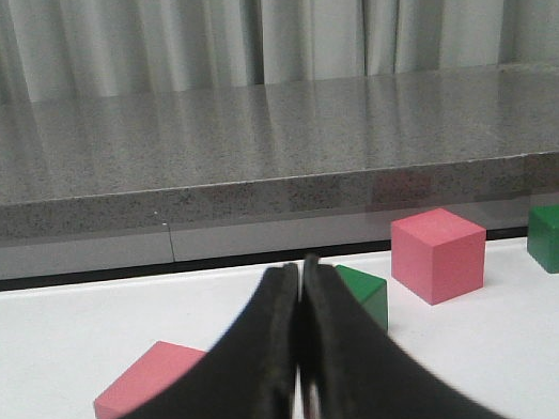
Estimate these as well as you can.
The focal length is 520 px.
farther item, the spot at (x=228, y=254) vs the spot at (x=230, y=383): the spot at (x=228, y=254)
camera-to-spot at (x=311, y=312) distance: 10.0 cm
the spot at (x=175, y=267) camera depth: 58.2 cm
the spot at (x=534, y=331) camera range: 42.4 cm
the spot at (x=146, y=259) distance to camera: 57.4 cm
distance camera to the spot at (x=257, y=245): 56.8 cm
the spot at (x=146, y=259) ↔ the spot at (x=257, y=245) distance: 11.9 cm
